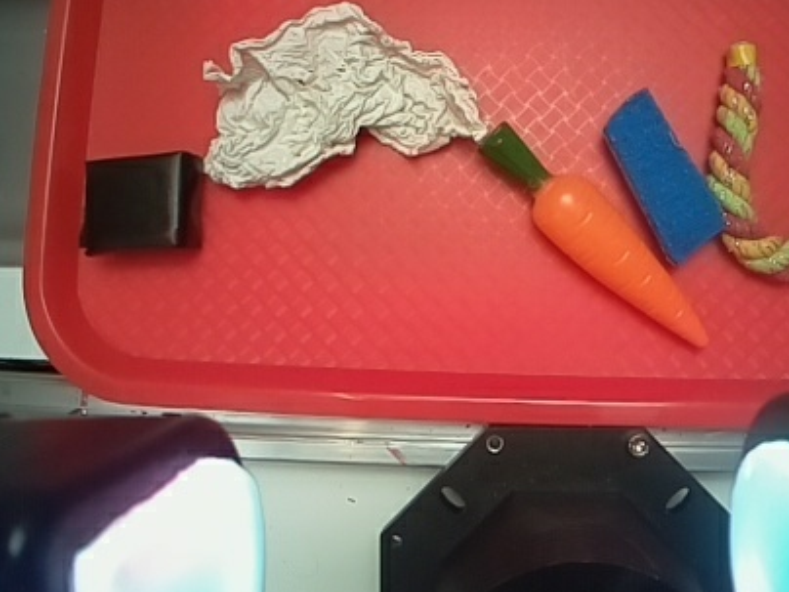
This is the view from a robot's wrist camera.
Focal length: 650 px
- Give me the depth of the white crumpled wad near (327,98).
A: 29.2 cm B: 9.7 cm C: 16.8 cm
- A: 29.2 cm
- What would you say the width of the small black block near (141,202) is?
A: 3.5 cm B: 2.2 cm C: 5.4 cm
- C: 5.4 cm
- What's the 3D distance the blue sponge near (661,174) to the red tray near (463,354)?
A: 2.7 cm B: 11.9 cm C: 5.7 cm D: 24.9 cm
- B: 11.9 cm
